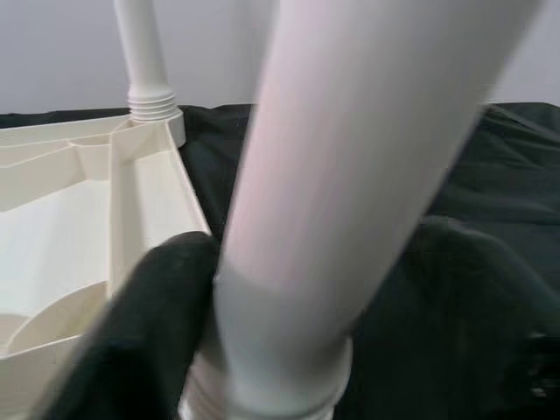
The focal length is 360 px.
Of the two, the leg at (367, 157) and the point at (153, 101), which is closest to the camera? Measured from the camera, the closer of the leg at (367, 157) and the point at (153, 101) is the leg at (367, 157).
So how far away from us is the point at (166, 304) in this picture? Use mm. The scene depth at the point at (166, 304) is 60 mm.
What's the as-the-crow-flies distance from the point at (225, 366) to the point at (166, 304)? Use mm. The real-world distance between the point at (225, 366) and the point at (166, 304) is approximately 24 mm.
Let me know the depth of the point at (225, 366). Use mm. Measured from the camera, the point at (225, 366) is 75 mm away.
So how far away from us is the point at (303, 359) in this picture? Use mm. The photo places the point at (303, 359) at a depth of 74 mm.
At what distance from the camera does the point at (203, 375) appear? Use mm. The distance from the camera to the point at (203, 375) is 76 mm.
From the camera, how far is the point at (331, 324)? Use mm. The scene depth at the point at (331, 324) is 71 mm.
